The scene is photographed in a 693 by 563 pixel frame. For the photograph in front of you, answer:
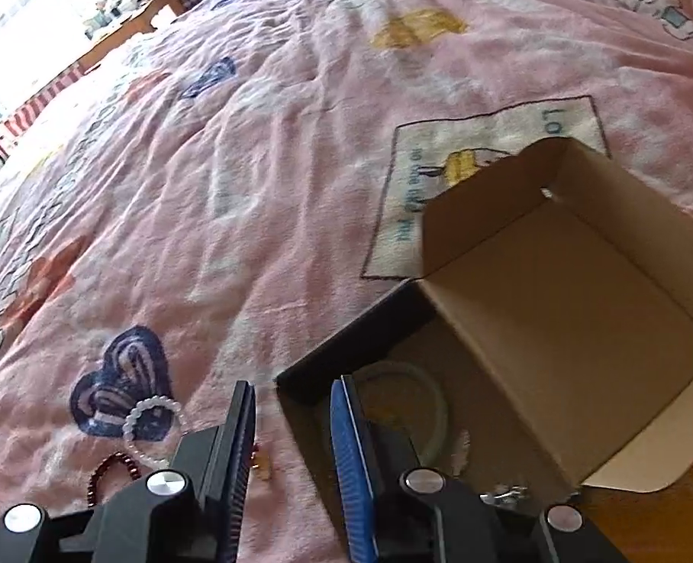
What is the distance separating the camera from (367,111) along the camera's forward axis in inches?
17.96

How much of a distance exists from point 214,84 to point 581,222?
635mm

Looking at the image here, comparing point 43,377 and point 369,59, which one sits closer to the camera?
point 43,377

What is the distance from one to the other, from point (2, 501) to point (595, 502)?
47.6 cm

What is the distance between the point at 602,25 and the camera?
385 mm

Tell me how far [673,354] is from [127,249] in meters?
0.501

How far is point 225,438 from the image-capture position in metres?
0.092

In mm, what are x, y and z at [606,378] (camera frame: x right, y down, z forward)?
(121, 44, 190)

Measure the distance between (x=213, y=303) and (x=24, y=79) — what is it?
3.099 m

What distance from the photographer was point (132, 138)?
681mm

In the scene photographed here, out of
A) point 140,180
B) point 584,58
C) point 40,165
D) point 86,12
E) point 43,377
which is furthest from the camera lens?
point 86,12

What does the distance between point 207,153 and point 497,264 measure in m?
0.422

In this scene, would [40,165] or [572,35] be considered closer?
[572,35]

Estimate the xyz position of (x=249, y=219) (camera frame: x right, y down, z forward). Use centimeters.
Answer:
(-8.6, -5.5, 41.1)

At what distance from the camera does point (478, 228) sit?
0.836 feet

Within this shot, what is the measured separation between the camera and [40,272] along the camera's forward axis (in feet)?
1.758

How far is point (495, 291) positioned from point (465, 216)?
0.145 feet

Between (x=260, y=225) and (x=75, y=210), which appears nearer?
(x=260, y=225)

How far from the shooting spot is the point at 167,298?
1.292 feet

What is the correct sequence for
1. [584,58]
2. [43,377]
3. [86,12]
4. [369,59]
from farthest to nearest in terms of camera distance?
[86,12] → [369,59] → [43,377] → [584,58]

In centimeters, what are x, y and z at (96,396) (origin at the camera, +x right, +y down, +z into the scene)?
(-21.6, 10.3, 36.1)

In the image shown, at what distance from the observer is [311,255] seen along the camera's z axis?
0.353m

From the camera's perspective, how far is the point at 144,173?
1.950 feet
